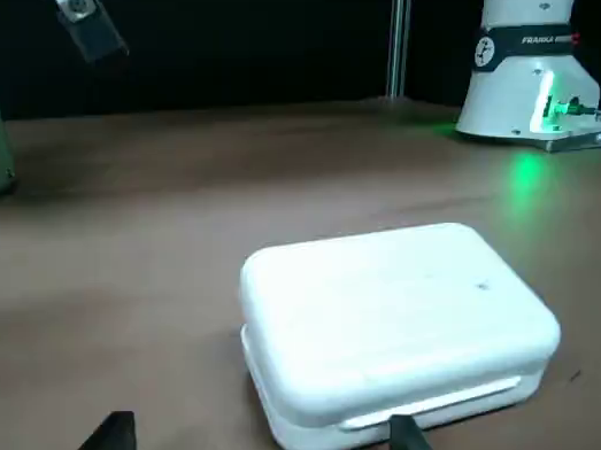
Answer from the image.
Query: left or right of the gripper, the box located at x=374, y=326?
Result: Right.
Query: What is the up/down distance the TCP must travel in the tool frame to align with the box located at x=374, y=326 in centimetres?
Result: Up: 3.4 cm.
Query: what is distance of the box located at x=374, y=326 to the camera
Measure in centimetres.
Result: ~15.0 cm.
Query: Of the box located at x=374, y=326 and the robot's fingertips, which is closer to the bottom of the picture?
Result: The robot's fingertips.
